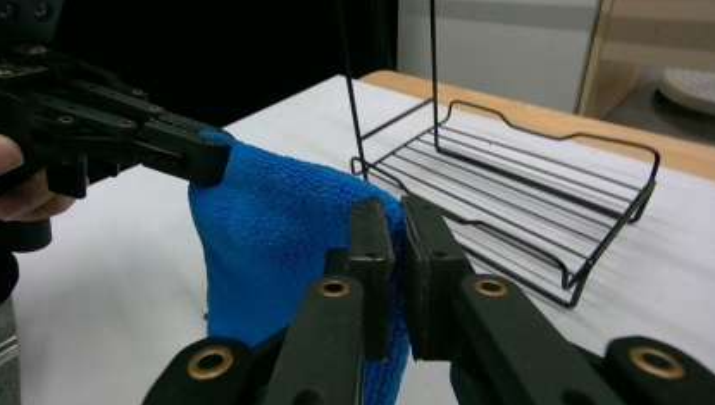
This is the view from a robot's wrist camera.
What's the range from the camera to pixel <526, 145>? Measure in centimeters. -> 39.9 centimeters
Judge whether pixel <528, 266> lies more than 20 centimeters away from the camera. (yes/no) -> Yes
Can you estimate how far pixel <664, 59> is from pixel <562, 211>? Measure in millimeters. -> 1209 millimeters
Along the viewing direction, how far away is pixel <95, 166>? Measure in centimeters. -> 21.3 centimeters
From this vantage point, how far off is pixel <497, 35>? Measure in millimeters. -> 1442 millimeters
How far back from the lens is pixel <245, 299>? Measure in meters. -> 0.181 meters
